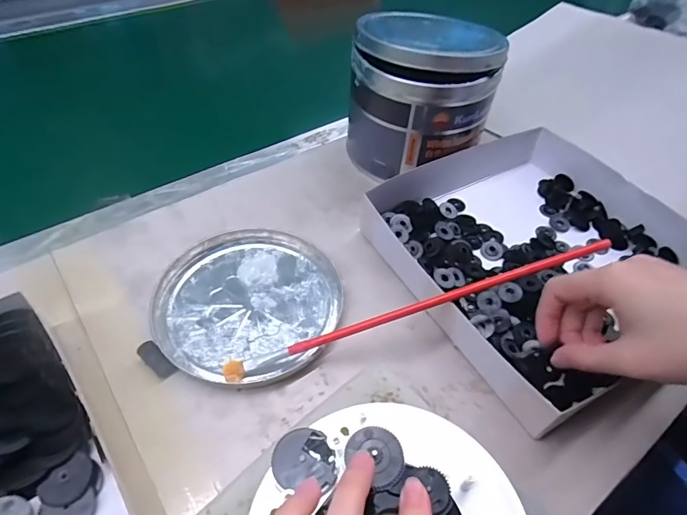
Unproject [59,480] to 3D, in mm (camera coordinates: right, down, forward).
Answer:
(-148, 116, 229)

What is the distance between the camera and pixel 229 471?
0.24 m

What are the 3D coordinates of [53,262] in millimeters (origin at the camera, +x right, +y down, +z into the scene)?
(-218, 4, 333)

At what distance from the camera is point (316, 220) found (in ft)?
1.23

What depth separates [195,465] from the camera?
24.4 centimetres

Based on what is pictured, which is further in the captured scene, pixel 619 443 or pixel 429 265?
pixel 429 265

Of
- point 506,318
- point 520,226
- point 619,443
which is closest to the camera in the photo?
point 619,443

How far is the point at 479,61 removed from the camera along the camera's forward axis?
338mm

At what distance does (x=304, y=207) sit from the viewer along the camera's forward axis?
384 mm

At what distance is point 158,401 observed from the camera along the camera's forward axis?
267 millimetres

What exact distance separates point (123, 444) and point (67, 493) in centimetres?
3.2

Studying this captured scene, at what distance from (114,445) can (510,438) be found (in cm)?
23.1

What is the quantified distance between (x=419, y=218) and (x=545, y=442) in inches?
7.43

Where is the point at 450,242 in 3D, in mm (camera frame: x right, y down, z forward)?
(87, -12, 354)

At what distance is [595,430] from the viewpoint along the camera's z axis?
0.26 meters

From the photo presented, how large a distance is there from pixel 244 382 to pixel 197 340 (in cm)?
4.7

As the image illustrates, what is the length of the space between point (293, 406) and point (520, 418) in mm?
141

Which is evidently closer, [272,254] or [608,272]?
[608,272]

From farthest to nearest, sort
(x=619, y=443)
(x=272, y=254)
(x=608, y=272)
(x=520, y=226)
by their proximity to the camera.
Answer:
(x=520, y=226) → (x=272, y=254) → (x=619, y=443) → (x=608, y=272)

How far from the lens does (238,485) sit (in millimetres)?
214

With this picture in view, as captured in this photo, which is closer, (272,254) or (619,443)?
(619,443)

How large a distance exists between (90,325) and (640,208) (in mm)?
430

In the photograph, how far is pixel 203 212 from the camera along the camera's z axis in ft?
1.23
